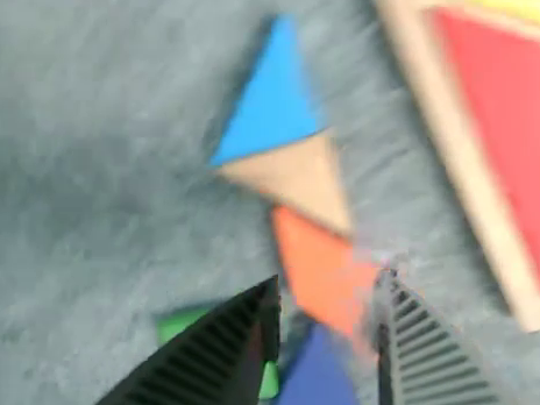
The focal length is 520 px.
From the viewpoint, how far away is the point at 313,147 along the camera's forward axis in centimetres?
15.8

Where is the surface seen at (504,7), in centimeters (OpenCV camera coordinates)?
(6.1, -5.1, 13.6)

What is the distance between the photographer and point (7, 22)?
169 millimetres

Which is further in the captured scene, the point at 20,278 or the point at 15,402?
the point at 15,402

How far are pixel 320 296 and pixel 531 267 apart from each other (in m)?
0.066

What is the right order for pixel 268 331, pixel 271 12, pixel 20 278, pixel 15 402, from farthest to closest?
pixel 15 402, pixel 20 278, pixel 271 12, pixel 268 331

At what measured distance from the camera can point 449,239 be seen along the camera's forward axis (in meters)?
0.169

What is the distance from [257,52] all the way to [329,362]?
0.348 ft

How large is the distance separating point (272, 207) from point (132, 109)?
0.181 feet

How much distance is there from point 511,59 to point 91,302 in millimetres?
163

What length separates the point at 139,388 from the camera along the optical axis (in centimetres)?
9.2

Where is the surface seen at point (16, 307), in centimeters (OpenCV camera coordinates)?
(-9.6, 4.0, 20.5)

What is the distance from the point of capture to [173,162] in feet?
0.577

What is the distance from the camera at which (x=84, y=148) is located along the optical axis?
0.588 ft

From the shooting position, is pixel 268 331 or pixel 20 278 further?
pixel 20 278

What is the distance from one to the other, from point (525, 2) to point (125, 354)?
0.179 m

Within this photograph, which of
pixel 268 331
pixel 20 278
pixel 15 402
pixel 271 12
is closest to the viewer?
pixel 268 331

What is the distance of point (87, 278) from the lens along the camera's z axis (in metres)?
0.196

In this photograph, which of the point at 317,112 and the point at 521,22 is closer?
the point at 521,22

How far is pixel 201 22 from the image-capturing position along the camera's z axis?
0.522 ft

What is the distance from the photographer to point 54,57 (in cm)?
17.0

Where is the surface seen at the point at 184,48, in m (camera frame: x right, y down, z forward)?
(-0.026, -0.047, 0.163)

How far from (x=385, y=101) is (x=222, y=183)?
0.059 meters
